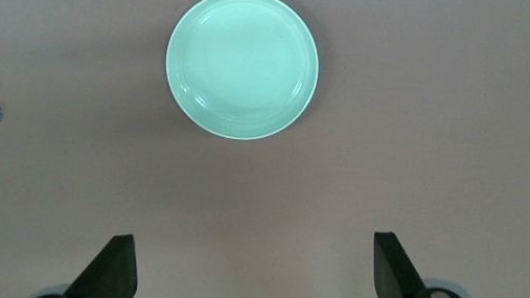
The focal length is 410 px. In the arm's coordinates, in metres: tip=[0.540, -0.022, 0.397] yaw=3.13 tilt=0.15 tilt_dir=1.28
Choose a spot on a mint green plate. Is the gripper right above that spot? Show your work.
Mint green plate: pixel (243, 60)
Where the gripper would land: (282, 62)
Offset right in the picture ≈ -0.053 m
Offset up in the picture ≈ 0.003 m
Picture right, in the arm's axes = (cos(yaw), sin(yaw)) = (cos(3.13), sin(3.13)) = (-1.000, 0.012)
Picture up, in the arm's axes = (-sin(yaw), cos(yaw)) = (-0.012, -1.000)
Move = offset right × picture right + offset up × picture up = -0.053 × (-1.000, 0.012) + 0.003 × (-0.012, -1.000) = (0.053, -0.004) m
Target = tip + move = (0.540, -0.022) + (0.053, -0.004) = (0.593, -0.026) m
Length of the move = √(0.053² + (-0.004)²) = 0.053 m
Lined up (within 0.02 m)? 0.053 ≥ 0.02, so no
